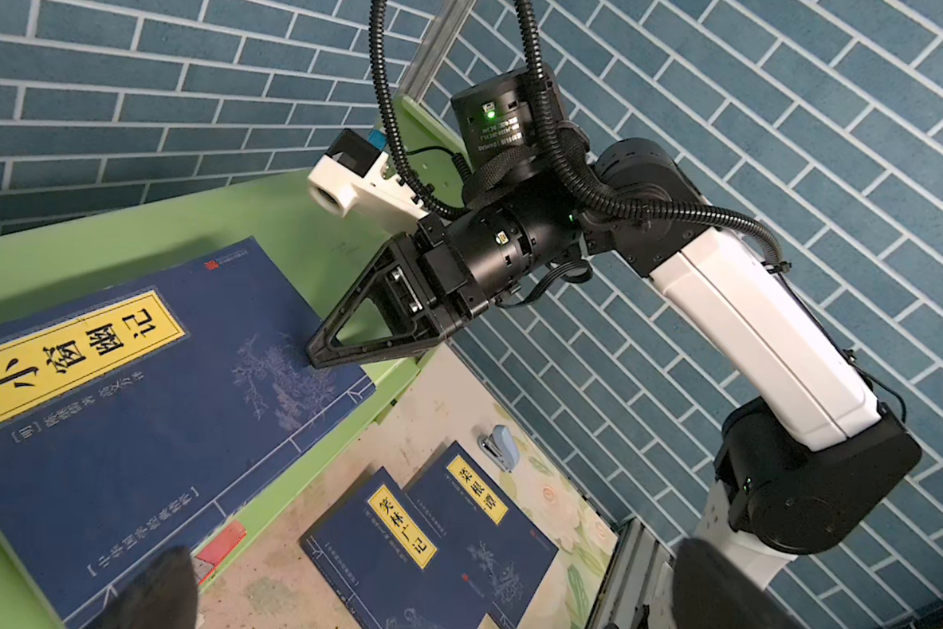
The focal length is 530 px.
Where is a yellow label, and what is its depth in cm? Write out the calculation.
Location: (41, 364)
Edge pixels: (58, 323), (84, 383)
Apparent size = sqrt((84 - 58)^2 + (383 - 323)^2) = 65 px
True size ≈ 3.0 cm
Distance = focal length * true size / apparent size = 530 * 3.0 / 65 = 24.5 cm
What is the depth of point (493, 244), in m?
0.314
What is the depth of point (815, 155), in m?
0.663
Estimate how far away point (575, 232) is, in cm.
33.6
